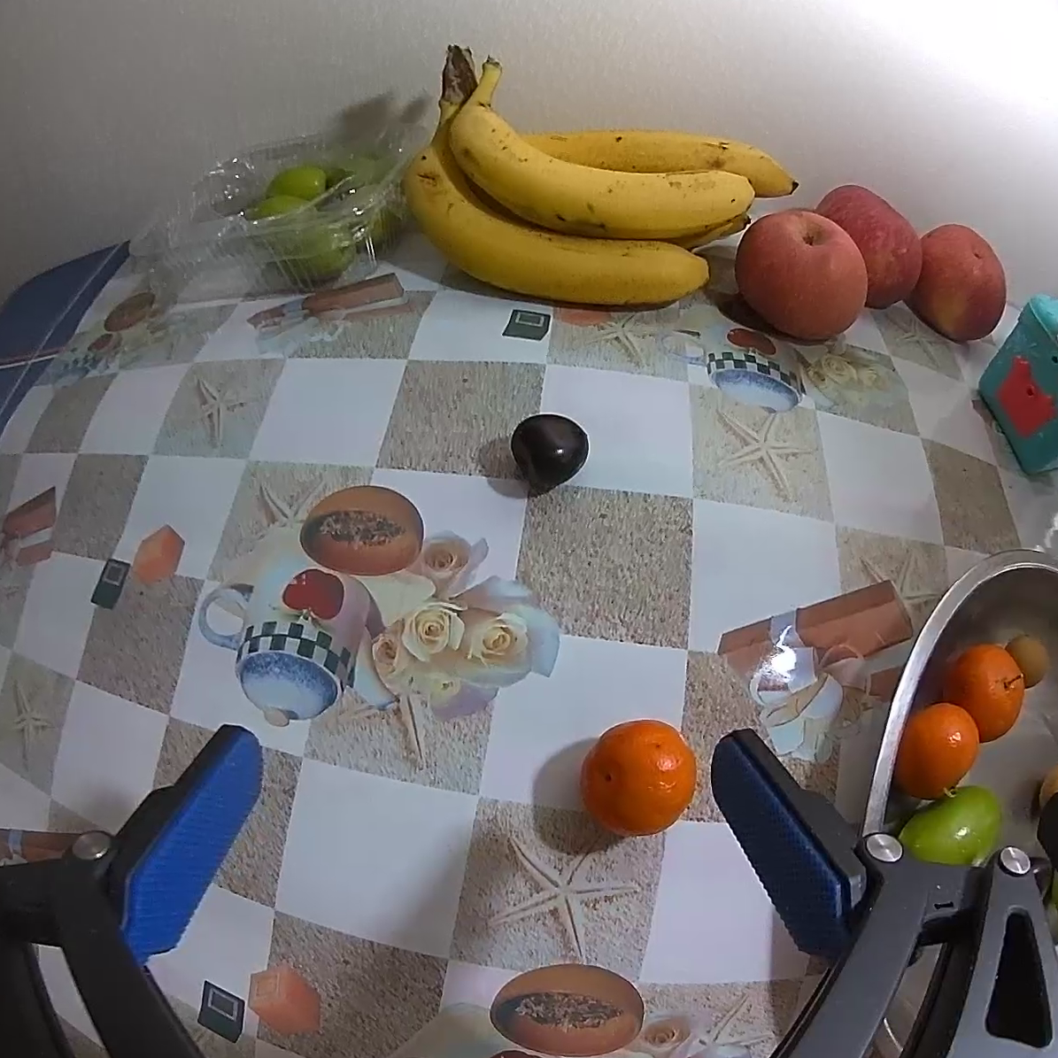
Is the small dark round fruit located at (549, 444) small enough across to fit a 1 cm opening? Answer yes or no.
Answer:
No
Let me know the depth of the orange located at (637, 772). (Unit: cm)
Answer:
14.5 cm
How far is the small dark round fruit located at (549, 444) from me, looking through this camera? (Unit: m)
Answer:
0.200 m
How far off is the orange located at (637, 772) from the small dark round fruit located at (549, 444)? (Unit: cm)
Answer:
12.1 cm
